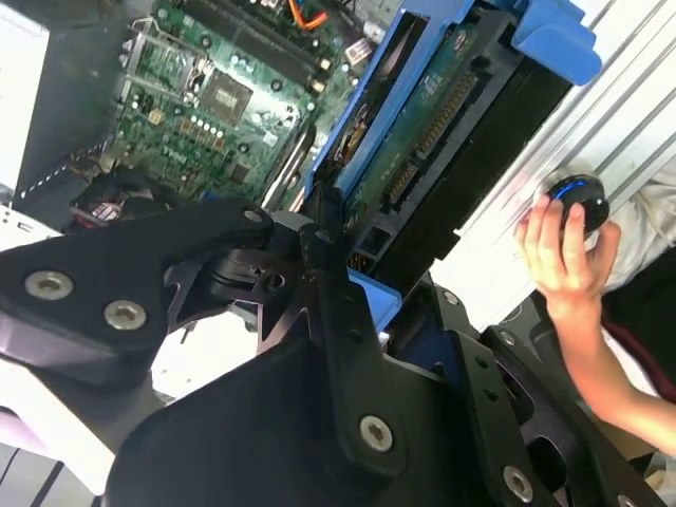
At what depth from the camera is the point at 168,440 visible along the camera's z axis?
5.6 centimetres

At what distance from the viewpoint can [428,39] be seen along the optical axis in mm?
122

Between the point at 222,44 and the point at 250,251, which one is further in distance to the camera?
the point at 222,44

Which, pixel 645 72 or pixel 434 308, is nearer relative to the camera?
pixel 434 308

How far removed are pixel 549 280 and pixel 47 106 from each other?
50.3cm

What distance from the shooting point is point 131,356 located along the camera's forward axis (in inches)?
2.49

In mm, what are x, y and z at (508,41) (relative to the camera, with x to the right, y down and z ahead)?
(39, -48, 95)

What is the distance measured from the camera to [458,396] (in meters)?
0.085

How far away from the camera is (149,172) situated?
0.459m

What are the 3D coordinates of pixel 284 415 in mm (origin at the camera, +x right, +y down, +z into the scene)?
(-8, 27, 68)

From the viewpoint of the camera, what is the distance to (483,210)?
1.633 feet

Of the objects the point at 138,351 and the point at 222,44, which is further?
the point at 222,44

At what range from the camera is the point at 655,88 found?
16.50 inches

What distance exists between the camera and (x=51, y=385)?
6.2 centimetres

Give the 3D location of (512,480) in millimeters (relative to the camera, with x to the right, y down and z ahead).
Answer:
(29, 38, 69)

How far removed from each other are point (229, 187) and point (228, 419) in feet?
1.404

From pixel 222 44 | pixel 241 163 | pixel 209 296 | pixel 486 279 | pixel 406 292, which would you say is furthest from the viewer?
pixel 486 279

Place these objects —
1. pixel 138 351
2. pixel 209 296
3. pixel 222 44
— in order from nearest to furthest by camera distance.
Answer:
pixel 138 351, pixel 209 296, pixel 222 44

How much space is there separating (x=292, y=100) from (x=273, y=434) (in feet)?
1.298

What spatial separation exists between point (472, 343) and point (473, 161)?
0.046 m

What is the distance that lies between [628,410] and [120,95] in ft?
2.514

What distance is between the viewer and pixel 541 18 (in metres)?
0.090
